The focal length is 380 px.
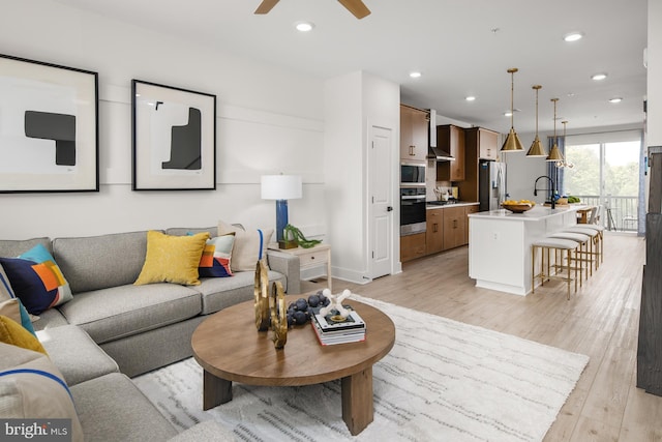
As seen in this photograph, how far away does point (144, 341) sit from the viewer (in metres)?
2.39

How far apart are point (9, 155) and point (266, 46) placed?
229 centimetres

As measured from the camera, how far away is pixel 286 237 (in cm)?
393

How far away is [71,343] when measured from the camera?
5.96ft

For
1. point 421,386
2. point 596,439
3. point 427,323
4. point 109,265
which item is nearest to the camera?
point 596,439

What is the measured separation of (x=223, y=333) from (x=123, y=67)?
8.05 feet

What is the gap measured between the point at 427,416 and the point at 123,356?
5.87ft

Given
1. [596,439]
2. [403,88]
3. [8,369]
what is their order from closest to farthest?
[8,369] < [596,439] < [403,88]

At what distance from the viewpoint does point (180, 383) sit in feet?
7.57

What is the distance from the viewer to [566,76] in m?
4.85

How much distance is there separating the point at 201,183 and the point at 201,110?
0.69 m

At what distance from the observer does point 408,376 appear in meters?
2.38

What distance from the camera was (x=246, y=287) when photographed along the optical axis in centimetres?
288

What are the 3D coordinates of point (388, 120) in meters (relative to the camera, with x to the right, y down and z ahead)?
(0.75, -1.31, 4.99)

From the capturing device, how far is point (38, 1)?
107 inches

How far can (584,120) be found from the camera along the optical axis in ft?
26.6

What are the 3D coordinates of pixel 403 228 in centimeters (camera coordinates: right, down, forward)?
(110, 11, 575)

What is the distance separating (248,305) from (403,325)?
4.71ft

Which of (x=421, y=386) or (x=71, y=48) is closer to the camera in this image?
(x=421, y=386)

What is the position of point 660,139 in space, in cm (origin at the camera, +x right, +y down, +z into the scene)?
(222, -55, 257)

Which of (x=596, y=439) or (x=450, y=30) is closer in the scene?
(x=596, y=439)

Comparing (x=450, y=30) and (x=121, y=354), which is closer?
(x=121, y=354)

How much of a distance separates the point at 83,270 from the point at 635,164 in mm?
10612
